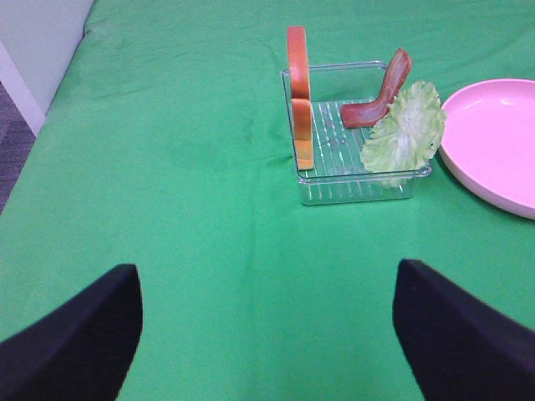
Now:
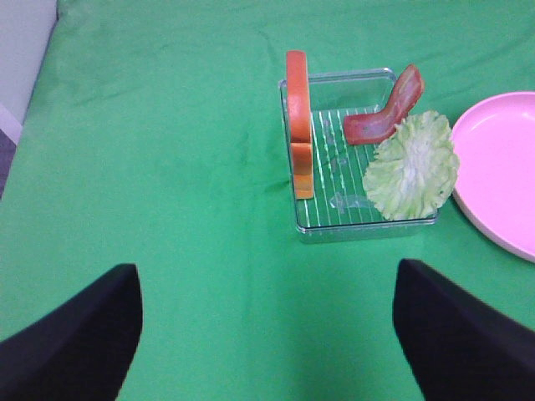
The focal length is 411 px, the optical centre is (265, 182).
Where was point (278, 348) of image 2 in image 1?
[280, 295]
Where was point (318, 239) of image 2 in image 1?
[318, 200]
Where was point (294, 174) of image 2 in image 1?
[295, 139]
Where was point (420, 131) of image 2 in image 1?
[410, 101]
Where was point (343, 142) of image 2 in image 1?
[341, 126]
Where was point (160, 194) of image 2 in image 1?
[169, 168]
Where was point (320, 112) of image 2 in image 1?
[319, 103]
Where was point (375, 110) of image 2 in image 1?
[370, 100]
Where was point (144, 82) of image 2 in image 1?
[158, 82]
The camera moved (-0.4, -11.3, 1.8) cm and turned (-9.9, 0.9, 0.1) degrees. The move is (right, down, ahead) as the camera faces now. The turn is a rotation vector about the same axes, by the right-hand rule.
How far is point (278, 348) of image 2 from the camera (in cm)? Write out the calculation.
Same point in image 1: (280, 295)
Lens distortion: small
Corrected for the turn = (280, 295) rotated by (9.9, -0.9, -0.1) degrees = (273, 221)
Parallax in y = 221 − 348 = -127 px
Pixels from centre = 221 − 182 = 39 px
Depth = (focal length × move down − pixels from centre × move ahead) ÷ parallax = (411 × (-11.3) − 39 × 1.8) ÷ (-127) = (-4644.3 − 70.2) ÷ (-127) = -4714.5 ÷ (-127) = 37.1 cm
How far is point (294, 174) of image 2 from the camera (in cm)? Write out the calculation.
Same point in image 1: (295, 139)
Lens distortion: small
Corrected for the turn = (295, 139) rotated by (9.9, -0.9, -0.1) degrees = (289, 65)
Parallax in y = 65 − 174 = -109 px
Pixels from centre = 65 − 182 = -117 px
Depth = (focal length × move down − pixels from centre × move ahead) ÷ parallax = (411 × (-11.3) − (-117) × 1.8) ÷ (-109) = (-4644.3 − (-210.6)) ÷ (-109) = -4433.7 ÷ (-109) = 40.7 cm
